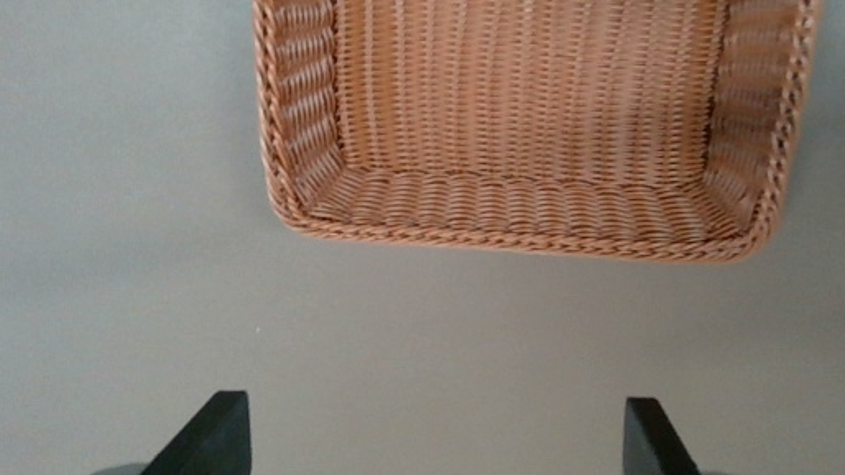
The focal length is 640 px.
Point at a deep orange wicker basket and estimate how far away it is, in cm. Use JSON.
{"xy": [301, 36], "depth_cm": 43.0}
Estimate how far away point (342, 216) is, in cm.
44.8
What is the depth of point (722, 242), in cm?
42.8
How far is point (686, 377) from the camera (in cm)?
53.6
